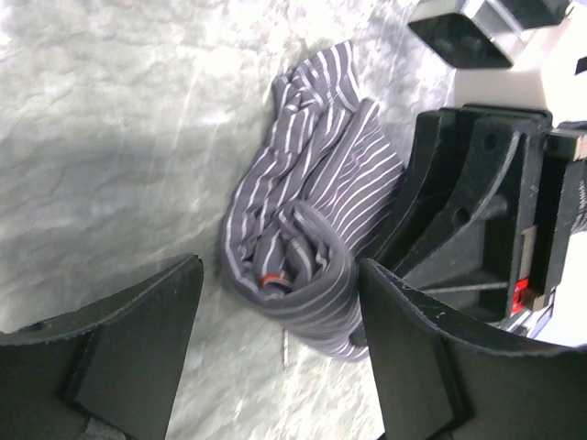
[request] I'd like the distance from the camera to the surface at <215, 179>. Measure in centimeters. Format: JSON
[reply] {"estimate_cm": 15.4}
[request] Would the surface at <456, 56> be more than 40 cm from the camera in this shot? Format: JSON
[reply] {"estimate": false}
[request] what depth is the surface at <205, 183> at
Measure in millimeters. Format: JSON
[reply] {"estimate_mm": 151}
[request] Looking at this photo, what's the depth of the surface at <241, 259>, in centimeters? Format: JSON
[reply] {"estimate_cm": 16.3}
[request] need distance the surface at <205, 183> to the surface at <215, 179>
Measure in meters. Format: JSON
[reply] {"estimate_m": 0.005}
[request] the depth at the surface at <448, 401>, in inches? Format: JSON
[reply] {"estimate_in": 2.5}
